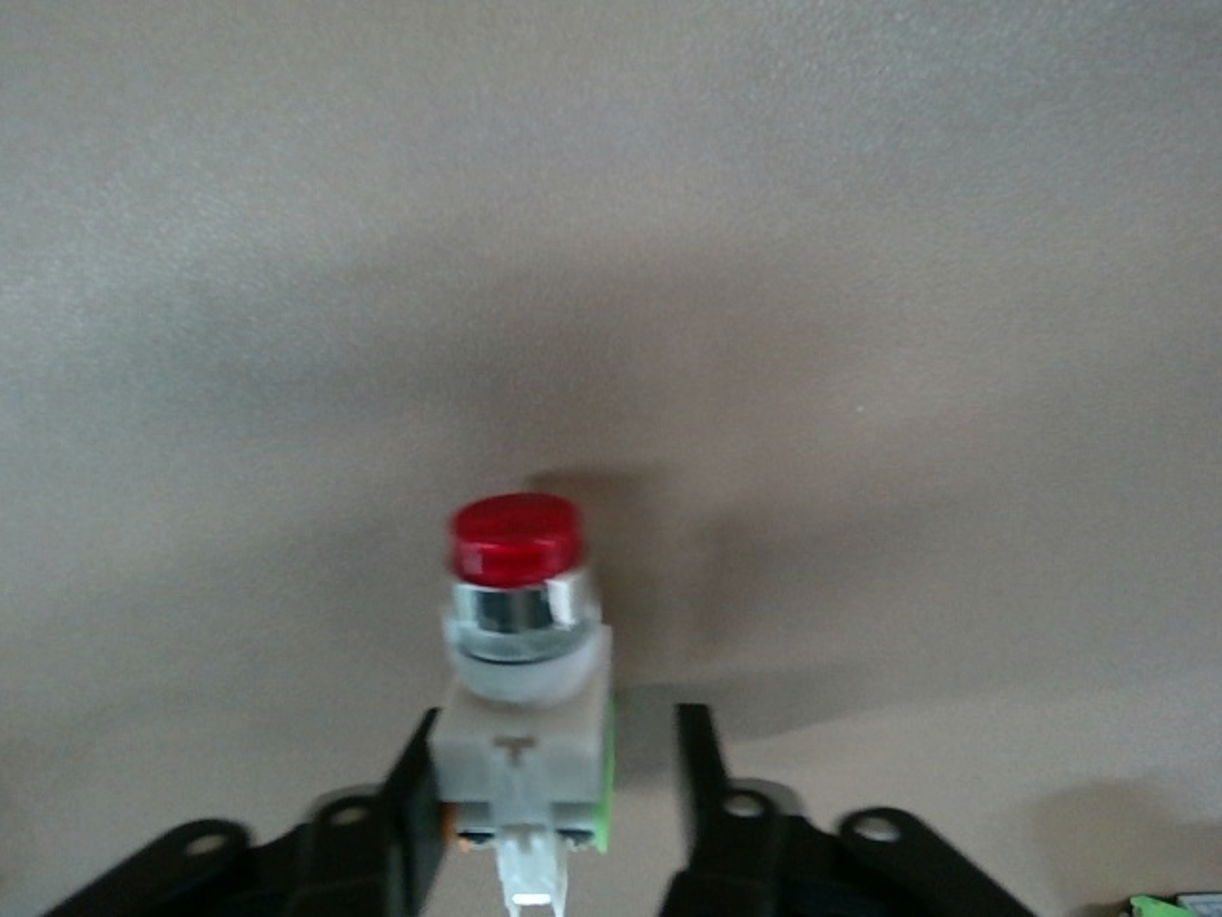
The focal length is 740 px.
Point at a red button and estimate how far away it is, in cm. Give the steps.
Position in the image: (516, 539)
Edges: (453, 540), (581, 540)
Span in pixels = 581 - 453 = 128 px
True span ≈ 2.2 cm
Depth = focal length * true span / span in pixels = 740 * 2.2 / 128 = 12.7 cm
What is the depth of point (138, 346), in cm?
14.0
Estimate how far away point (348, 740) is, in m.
0.173
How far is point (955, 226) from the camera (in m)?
0.123
